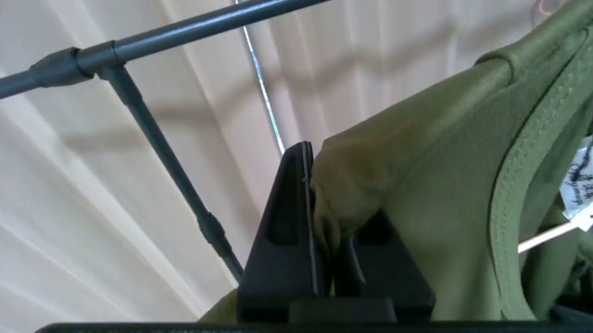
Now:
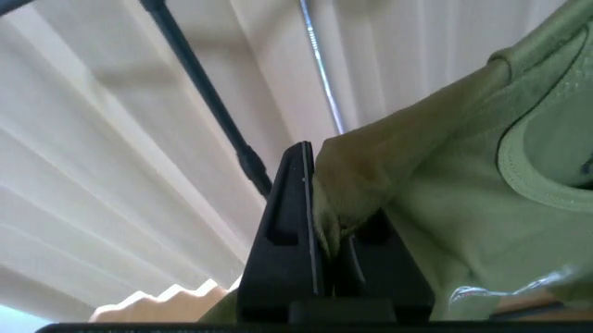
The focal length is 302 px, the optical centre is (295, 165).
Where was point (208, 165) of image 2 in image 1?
[170, 220]
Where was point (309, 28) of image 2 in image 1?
[268, 103]
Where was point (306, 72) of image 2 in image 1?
[265, 138]
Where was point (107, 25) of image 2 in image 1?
[80, 96]
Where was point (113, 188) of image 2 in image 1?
[67, 244]
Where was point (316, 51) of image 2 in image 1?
[274, 121]
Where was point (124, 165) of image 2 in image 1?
[82, 221]
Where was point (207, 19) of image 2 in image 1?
[176, 94]
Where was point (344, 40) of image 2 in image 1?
[298, 112]
